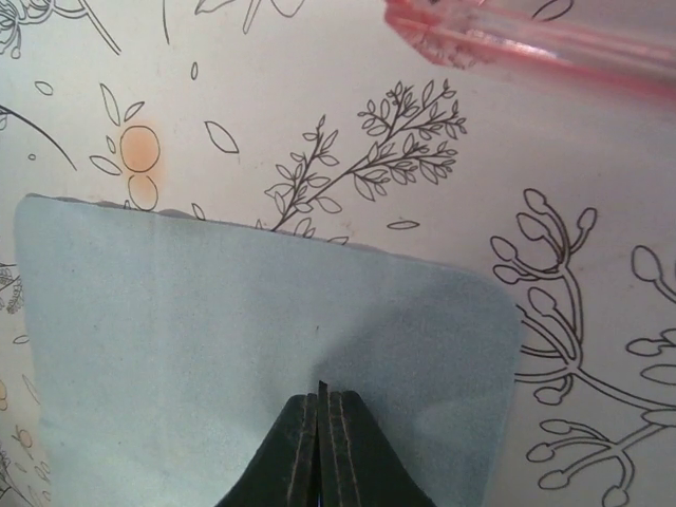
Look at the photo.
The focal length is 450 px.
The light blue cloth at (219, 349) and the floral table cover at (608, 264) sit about 8.1 cm from each other.
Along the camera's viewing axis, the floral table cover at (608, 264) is 7.1 cm out.
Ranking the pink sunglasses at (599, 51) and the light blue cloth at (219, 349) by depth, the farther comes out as the light blue cloth.
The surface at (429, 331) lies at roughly 8.4 cm from the camera.
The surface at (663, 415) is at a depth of 7.2 cm.
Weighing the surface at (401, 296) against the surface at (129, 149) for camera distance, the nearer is the surface at (401, 296).
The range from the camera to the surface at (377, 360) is 9.0 cm.
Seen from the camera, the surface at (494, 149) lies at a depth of 7.4 cm.
